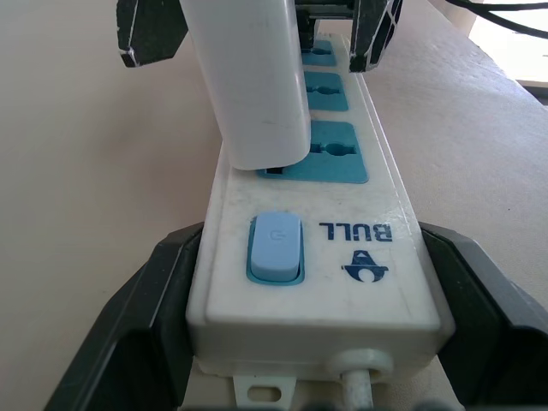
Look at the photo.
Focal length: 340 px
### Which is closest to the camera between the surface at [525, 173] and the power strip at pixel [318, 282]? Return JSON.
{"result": "power strip at pixel [318, 282]"}

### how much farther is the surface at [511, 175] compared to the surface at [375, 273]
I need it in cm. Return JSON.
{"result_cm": 8.8}

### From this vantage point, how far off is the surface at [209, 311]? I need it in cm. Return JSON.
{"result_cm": 6.7}

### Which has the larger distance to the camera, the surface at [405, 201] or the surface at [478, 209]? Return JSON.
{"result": "surface at [478, 209]"}

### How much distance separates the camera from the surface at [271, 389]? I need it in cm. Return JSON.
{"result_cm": 8.8}

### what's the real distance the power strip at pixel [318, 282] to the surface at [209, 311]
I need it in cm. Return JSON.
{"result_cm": 2.4}

